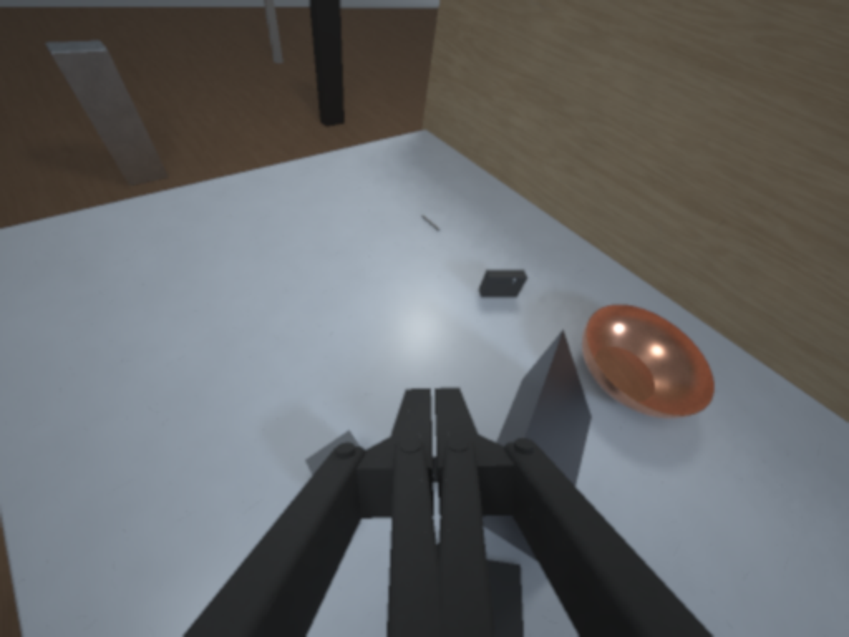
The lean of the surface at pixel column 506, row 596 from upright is 90 degrees.
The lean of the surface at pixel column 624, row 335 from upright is 51 degrees.
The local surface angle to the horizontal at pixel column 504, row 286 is 88 degrees.
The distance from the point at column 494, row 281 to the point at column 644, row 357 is 0.210 m.
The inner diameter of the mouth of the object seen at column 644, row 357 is 0.140 m.
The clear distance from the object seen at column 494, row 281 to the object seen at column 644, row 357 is 0.087 m.
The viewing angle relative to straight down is 38 degrees.
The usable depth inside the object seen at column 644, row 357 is 0.044 m.
